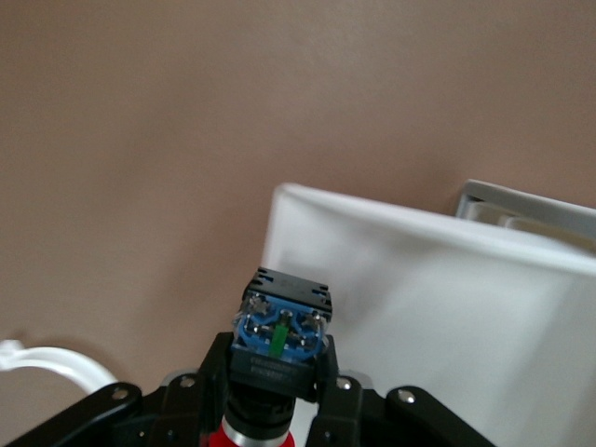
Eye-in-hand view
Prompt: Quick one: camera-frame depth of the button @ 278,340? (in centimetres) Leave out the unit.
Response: 13.4

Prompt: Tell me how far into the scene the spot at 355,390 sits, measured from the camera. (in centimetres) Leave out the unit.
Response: 11.3

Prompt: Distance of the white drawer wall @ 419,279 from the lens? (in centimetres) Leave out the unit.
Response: 23.7

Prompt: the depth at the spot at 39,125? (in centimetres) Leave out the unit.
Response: 34.0

